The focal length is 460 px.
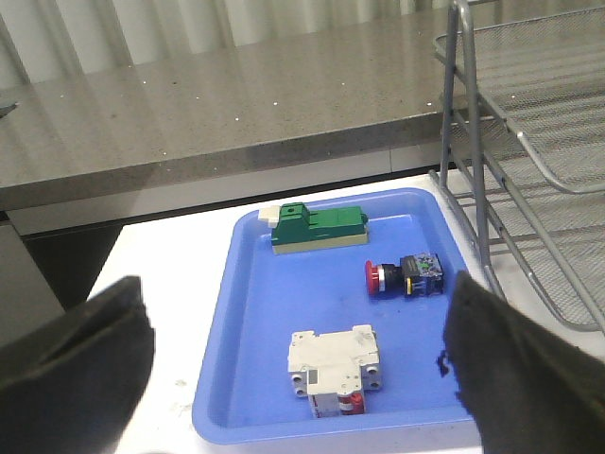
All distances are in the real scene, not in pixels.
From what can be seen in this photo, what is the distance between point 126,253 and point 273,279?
239 mm

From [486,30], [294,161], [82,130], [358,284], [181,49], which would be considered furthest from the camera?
[181,49]

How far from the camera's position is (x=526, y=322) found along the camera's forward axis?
3.26 inches

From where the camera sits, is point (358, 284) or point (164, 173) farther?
point (164, 173)

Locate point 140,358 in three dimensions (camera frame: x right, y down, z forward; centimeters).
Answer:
(-3.4, 3.2, 9.8)

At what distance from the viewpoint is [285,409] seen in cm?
39.9

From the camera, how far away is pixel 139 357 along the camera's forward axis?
0.097m

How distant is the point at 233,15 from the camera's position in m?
1.155

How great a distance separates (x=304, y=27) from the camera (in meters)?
1.172

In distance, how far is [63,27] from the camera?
1.181 meters

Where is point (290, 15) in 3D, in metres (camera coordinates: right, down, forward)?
(-0.031, -0.472, 1.157)

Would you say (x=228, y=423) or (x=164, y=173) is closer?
(x=228, y=423)

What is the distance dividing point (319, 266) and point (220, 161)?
231 millimetres

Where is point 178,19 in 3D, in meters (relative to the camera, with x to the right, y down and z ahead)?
(-0.311, -0.465, 1.163)

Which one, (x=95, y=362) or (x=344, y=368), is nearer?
(x=95, y=362)

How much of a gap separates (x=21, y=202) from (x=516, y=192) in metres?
0.681

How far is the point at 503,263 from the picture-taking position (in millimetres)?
508

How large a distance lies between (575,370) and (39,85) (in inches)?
55.36

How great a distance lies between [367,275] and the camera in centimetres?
49.1

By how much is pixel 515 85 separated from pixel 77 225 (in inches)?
25.48

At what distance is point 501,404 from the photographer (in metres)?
0.086

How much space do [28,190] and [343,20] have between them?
0.821 m

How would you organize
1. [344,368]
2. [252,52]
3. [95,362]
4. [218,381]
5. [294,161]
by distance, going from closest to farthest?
[95,362] < [344,368] < [218,381] < [294,161] < [252,52]
